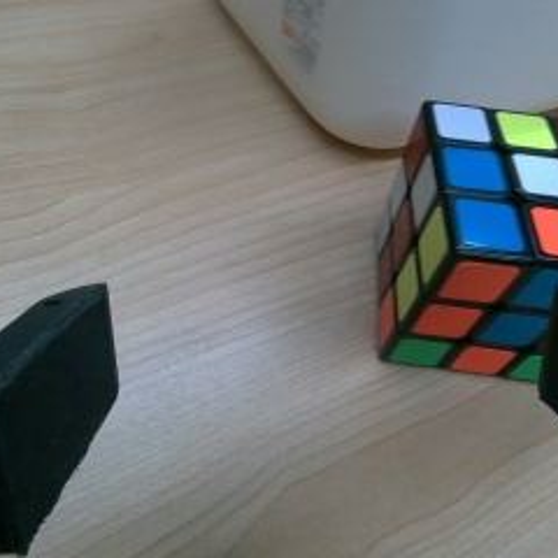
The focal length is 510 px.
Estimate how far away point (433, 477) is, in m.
0.14
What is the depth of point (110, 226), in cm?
17.4
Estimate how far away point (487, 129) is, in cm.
13.7
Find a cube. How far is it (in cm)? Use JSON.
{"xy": [519, 212], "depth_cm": 12.0}
